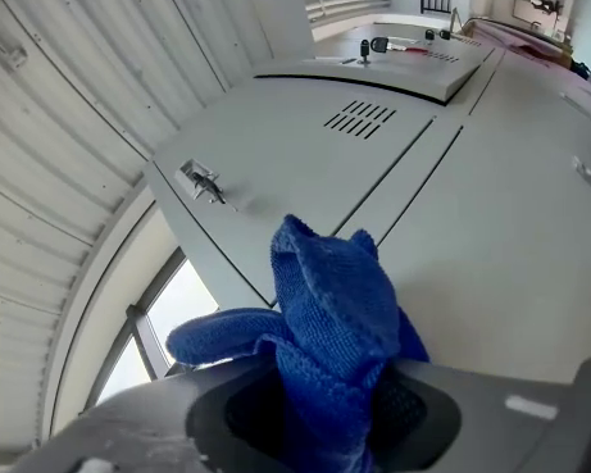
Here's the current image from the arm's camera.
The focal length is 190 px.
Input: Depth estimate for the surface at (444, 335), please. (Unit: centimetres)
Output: It's 8.9 centimetres away.
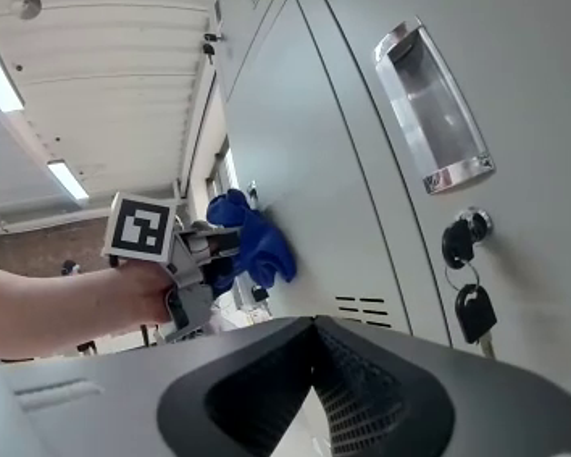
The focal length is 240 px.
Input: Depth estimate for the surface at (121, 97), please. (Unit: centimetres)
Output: It's 198.3 centimetres away.
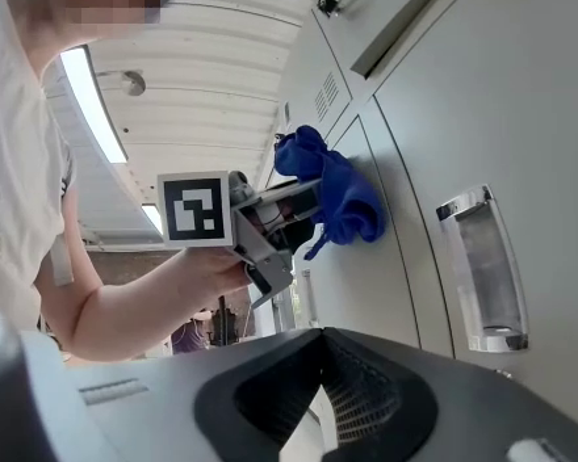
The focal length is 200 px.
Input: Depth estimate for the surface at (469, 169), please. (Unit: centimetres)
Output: It's 8.6 centimetres away.
